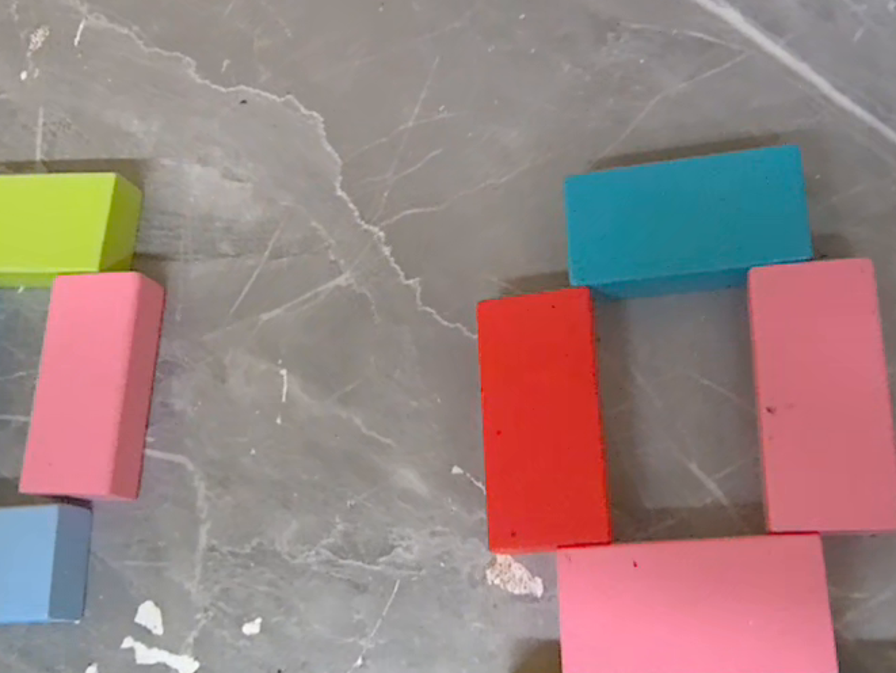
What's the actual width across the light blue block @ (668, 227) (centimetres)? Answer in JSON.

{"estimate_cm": 3.2}

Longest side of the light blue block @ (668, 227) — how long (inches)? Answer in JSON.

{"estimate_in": 2.3}

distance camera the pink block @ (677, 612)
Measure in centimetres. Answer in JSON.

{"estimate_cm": 20.7}

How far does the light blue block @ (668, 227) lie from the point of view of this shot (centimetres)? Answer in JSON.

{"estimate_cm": 23.1}

